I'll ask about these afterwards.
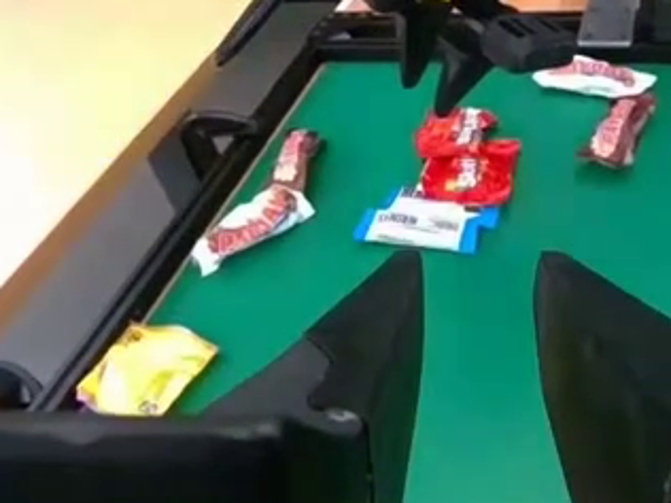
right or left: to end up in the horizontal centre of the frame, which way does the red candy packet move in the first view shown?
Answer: Left.
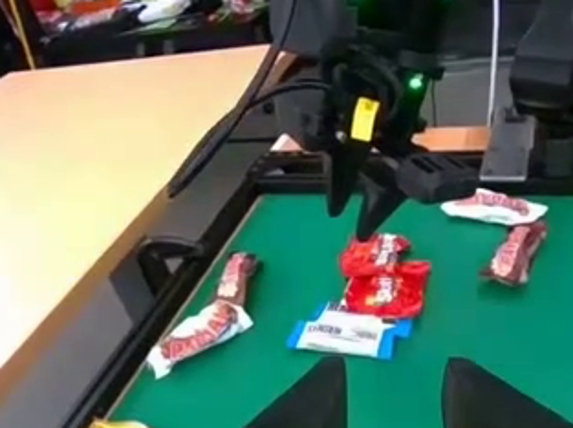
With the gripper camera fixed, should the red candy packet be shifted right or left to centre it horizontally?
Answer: Left.
